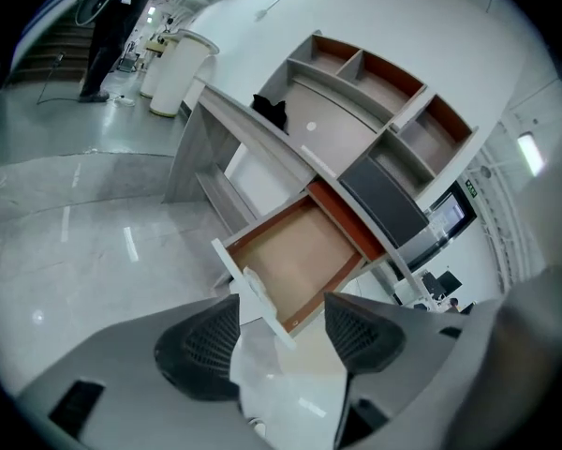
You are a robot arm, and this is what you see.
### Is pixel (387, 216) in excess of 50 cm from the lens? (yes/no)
No.

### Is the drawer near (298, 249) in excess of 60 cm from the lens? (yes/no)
No.

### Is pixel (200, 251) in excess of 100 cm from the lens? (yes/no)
No.

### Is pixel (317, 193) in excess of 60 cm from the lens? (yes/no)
No.

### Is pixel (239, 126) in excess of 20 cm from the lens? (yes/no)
Yes.

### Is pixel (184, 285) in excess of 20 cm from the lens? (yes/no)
Yes.

